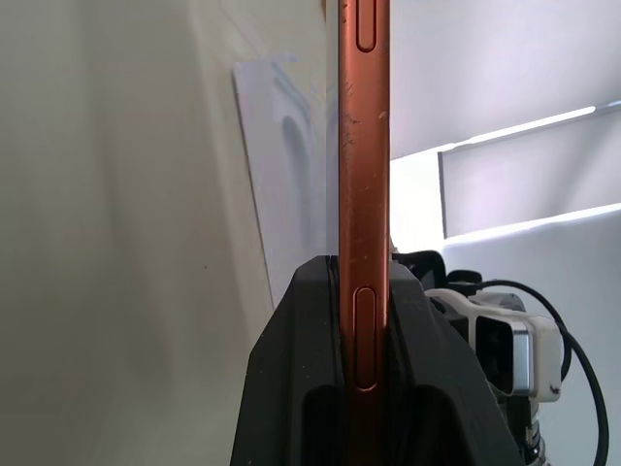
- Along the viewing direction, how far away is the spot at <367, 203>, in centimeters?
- About 6.9 centimeters from the camera.
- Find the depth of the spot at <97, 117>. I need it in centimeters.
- Around 12.4 centimeters.
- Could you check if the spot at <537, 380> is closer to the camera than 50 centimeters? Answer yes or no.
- Yes
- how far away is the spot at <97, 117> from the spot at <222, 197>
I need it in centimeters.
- Around 7.8 centimeters, point to point.
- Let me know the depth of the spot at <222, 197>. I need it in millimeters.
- The camera is 195 millimeters from the spot at <222, 197>.
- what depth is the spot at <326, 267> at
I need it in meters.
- Estimated at 0.085 meters.
